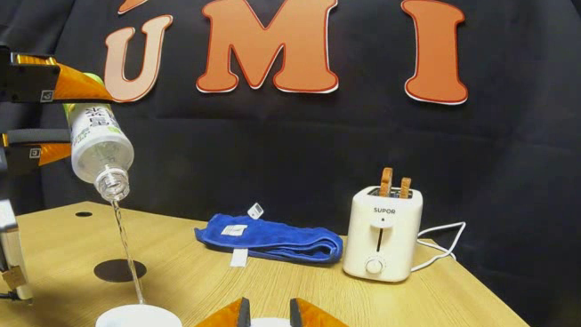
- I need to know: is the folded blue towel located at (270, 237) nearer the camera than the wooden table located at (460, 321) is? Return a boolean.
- False
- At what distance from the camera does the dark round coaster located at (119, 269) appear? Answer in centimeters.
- Approximately 39.9 centimetres.
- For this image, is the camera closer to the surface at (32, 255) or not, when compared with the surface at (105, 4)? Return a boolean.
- True
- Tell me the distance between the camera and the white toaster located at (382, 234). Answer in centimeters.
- Approximately 41.8 centimetres.
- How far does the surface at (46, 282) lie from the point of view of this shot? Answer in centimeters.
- Approximately 29.0 centimetres.
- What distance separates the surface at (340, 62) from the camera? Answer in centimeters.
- Approximately 60.1 centimetres.
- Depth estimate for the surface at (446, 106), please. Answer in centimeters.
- Approximately 54.5 centimetres.
